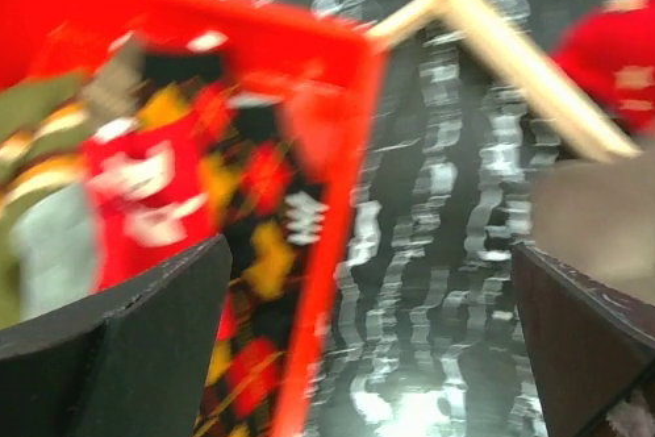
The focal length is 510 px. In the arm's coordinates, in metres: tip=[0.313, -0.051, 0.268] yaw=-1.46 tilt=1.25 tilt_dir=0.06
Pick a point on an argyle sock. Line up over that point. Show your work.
Argyle sock: pixel (240, 381)
Spot straight below the gripper: (327, 339)
Offset right in the image: about -0.059 m
Offset up in the image: about -0.031 m
Image right, in the arm's axes = (cos(yaw), sin(yaw)) = (cos(-1.46), sin(-1.46)) = (0.111, -0.994)
Image up, in the arm's axes = (-sin(yaw), cos(yaw)) = (0.994, 0.111)
Move = offset right * image right + offset up * image up = -0.059 * (0.111, -0.994) + (-0.031) * (0.994, 0.111) = (-0.037, 0.055) m
New position = tip + move = (0.313, -0.051) + (-0.037, 0.055) = (0.276, 0.004) m
Distance to move = sqrt((-0.037)^2 + 0.055^2) = 0.066 m
Lined up to begin with (within 0.02 m)? 0.066 >= 0.02, so no
